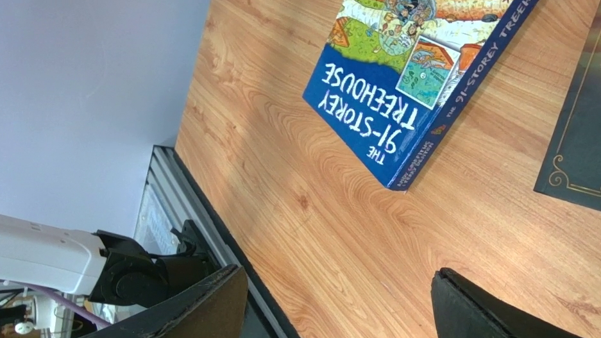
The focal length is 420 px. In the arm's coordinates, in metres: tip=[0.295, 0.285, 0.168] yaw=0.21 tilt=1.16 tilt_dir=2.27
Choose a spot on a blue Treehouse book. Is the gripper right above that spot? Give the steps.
Blue Treehouse book: pixel (414, 48)
Where the gripper would land: (520, 264)
Offset right in the picture ≈ -0.056 m
Offset up in the picture ≈ 0.147 m
Picture right, in the arm's axes = (cos(yaw), sin(yaw)) = (cos(0.21), sin(0.21)) = (0.978, 0.208)
Picture up, in the arm's axes = (-sin(yaw), cos(yaw)) = (-0.208, 0.978)
Move = offset right × picture right + offset up × picture up = -0.056 × (0.978, 0.208) + 0.147 × (-0.208, 0.978) = (-0.085, 0.132) m
Goal = tip + move = (0.295, 0.285) + (-0.085, 0.132) = (0.210, 0.417) m
Distance to move = √((-0.085)² + 0.132²) = 0.157 m
Lined up (within 0.02 m)? 0.157 ≥ 0.02, so no
